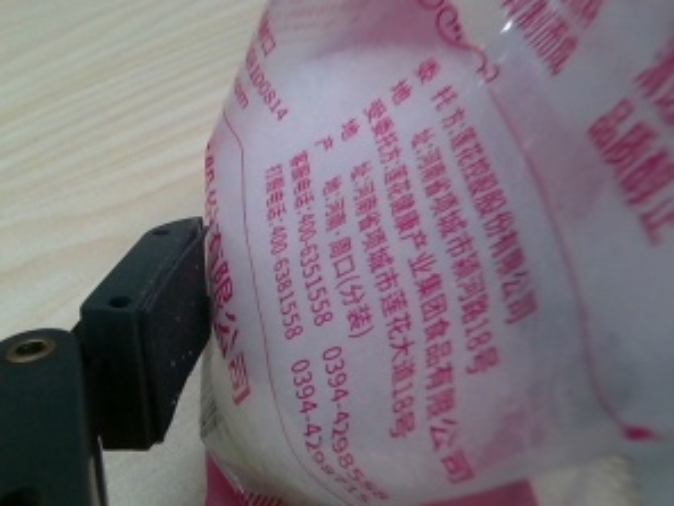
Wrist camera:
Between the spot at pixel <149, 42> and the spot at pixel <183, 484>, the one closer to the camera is the spot at pixel <183, 484>.
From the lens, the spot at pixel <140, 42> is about 22 cm away.
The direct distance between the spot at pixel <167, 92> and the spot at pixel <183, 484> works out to 15 cm.
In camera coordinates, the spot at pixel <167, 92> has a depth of 20 cm.
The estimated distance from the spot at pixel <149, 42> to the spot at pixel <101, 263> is 12 cm.
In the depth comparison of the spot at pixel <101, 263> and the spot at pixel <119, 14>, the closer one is the spot at pixel <101, 263>.
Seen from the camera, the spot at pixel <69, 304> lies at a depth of 14 cm.
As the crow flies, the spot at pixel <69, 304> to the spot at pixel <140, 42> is 14 cm.
